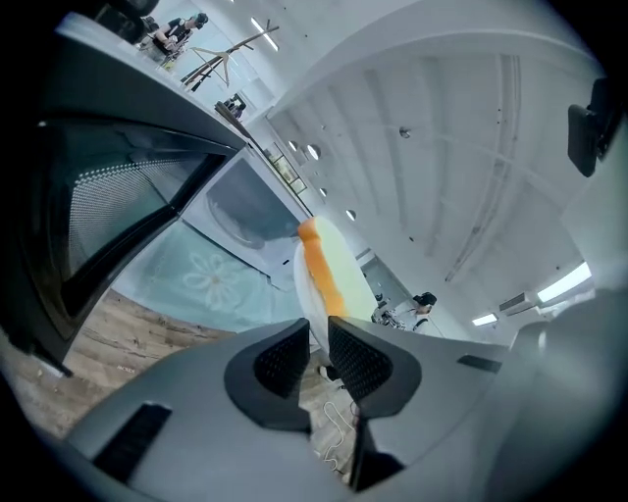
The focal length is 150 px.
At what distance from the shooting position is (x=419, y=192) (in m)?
2.930

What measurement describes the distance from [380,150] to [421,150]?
1.029 meters

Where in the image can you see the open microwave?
(128, 211)

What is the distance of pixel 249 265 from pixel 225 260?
0.322 feet

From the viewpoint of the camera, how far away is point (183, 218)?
27.9 centimetres

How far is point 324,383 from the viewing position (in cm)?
138.2

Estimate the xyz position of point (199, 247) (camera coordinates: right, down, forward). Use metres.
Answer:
(-0.284, -0.003, 0.306)

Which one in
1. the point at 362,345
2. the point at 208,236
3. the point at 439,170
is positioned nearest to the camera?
the point at 362,345

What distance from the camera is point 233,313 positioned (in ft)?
0.937

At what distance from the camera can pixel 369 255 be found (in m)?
6.123

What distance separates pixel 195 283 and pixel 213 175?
22.2 centimetres

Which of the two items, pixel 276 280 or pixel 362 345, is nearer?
pixel 362 345

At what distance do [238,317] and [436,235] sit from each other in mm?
4696

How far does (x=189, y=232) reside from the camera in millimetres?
297

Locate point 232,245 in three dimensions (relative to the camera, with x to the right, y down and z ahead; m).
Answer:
(-0.234, -0.009, 0.378)

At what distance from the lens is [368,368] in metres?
0.066

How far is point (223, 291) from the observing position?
0.296 meters

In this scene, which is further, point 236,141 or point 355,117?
point 355,117
